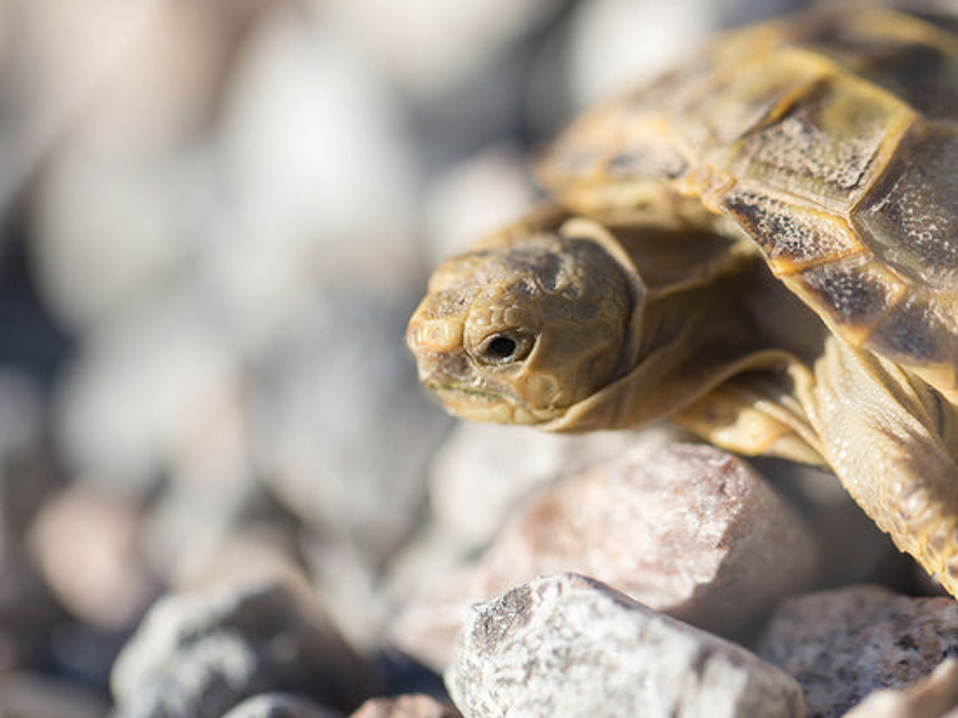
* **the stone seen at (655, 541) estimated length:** 2.2 centimetres
